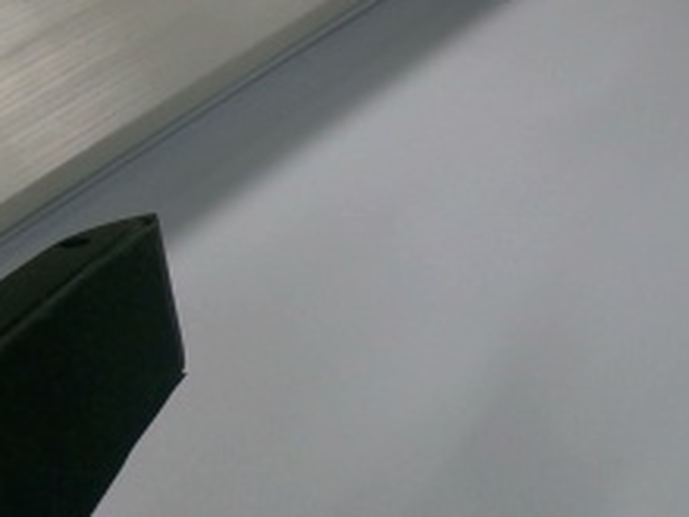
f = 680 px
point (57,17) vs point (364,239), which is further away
point (57,17)
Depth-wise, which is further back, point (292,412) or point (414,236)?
point (414,236)
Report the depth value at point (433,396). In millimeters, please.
roughly 182 mm
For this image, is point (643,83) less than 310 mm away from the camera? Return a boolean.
true
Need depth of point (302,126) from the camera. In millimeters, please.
roughly 253 mm
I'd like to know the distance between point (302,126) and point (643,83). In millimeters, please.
roughly 131 mm
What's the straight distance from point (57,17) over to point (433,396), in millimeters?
roughly 212 mm
